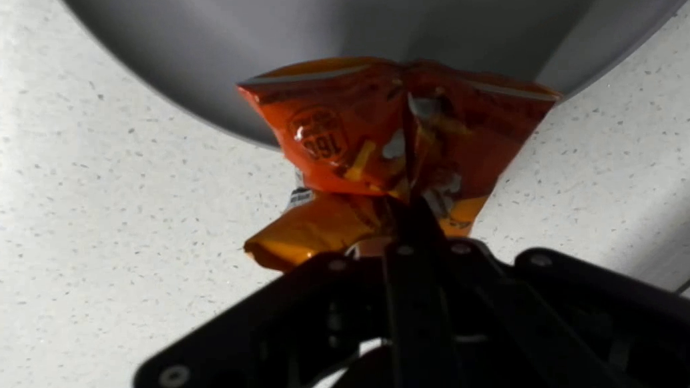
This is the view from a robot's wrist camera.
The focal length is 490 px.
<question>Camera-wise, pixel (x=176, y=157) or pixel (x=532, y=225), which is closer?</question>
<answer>Comparing how far pixel (x=176, y=157) and pixel (x=532, y=225) are from the camera, the nearer is pixel (x=176, y=157).</answer>
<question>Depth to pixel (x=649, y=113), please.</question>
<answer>Along the camera's viewing axis, pixel (x=649, y=113) is 24.7 cm out.</answer>
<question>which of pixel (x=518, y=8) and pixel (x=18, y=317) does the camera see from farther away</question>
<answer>Between pixel (x=518, y=8) and pixel (x=18, y=317), the object deeper in the scene is pixel (x=18, y=317).</answer>
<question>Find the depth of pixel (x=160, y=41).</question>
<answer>The distance between the lens and pixel (x=160, y=41) is 18.5 cm.</answer>
